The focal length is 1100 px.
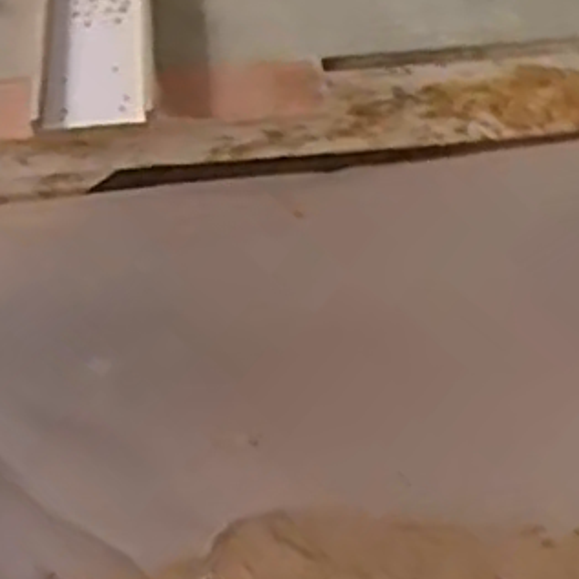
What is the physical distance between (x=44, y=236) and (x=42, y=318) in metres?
0.117

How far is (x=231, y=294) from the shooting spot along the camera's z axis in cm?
132.7

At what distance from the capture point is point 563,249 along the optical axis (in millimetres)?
1404

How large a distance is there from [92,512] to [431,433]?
462 mm

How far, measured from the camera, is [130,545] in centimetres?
150.4

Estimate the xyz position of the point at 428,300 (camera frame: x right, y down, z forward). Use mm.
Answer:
(176, 13, 1408)

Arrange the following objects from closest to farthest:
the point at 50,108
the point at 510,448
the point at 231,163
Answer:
the point at 50,108
the point at 231,163
the point at 510,448

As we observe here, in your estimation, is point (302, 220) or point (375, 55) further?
point (302, 220)

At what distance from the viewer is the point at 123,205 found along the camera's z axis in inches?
48.87

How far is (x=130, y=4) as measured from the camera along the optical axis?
1086mm

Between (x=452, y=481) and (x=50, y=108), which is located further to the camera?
(x=452, y=481)

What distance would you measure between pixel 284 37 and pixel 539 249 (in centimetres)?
49.3

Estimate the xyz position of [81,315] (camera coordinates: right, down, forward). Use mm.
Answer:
(-250, 30, 1324)

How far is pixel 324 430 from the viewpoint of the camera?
4.847 ft

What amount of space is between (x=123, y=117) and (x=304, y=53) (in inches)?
8.03

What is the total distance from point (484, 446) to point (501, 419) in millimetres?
45

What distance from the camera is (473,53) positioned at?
1.092m

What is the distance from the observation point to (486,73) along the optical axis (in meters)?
1.113

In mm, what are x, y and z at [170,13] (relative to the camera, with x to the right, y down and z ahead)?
(-121, -281, 1103)

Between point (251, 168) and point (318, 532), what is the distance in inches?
22.51

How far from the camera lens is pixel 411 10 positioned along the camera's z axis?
115.2 cm

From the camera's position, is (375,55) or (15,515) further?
(15,515)

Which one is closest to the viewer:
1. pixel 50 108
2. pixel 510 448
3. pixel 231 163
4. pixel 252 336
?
pixel 50 108
